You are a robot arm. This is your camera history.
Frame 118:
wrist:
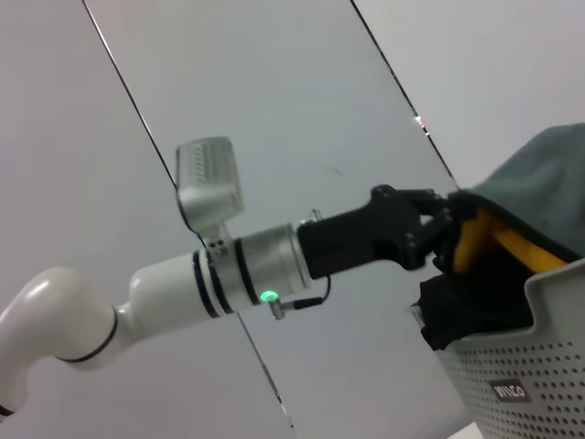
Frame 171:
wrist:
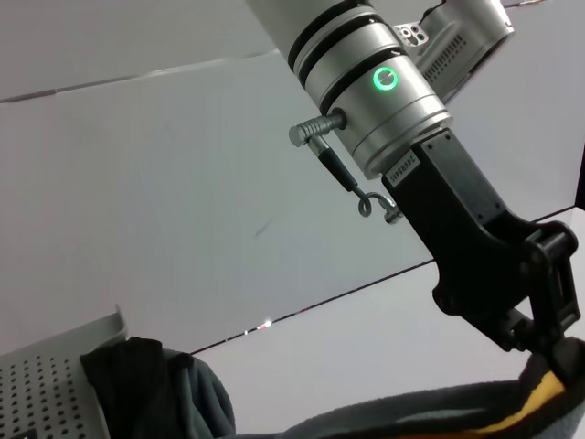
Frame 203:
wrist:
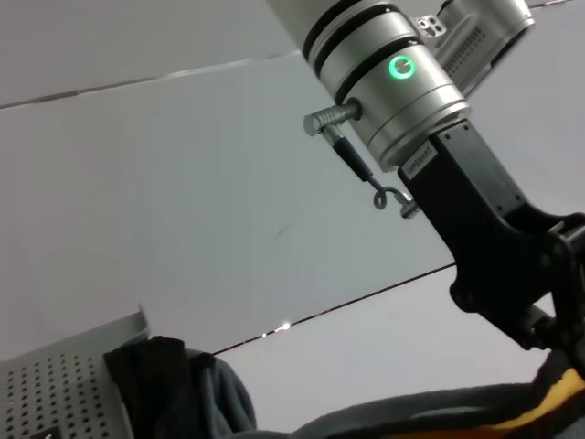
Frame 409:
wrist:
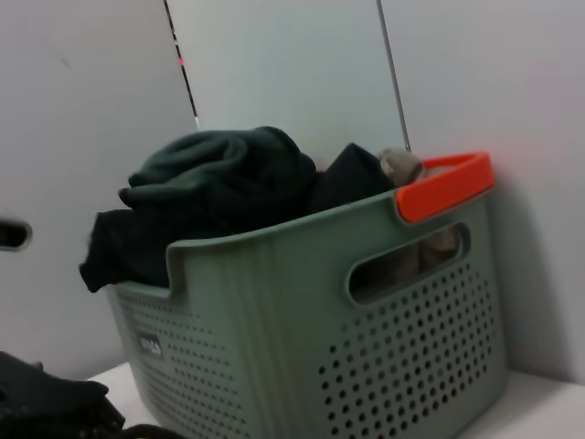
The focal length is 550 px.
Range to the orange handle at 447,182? It's about 40.3 cm away.
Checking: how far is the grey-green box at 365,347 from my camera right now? Roughly 37.8 cm.
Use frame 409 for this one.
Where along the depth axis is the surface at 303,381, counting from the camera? Approximately 35.1 cm.
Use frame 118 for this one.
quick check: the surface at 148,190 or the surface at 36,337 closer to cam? The surface at 36,337, it seems.
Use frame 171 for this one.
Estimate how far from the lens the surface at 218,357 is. 80.4 cm, roughly.
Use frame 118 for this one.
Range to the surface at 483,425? Approximately 58.4 cm.
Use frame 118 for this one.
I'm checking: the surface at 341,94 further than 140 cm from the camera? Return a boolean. False
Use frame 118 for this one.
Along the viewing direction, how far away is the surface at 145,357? Roughly 75.6 cm.
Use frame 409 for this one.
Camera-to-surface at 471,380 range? The camera is 45.2 cm from the surface at 471,380.
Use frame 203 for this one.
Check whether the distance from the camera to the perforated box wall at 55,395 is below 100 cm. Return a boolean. True
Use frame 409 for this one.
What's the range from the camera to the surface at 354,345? The camera is 37.2 cm from the surface at 354,345.
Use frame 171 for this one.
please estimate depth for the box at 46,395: Depth: 42.4 cm.
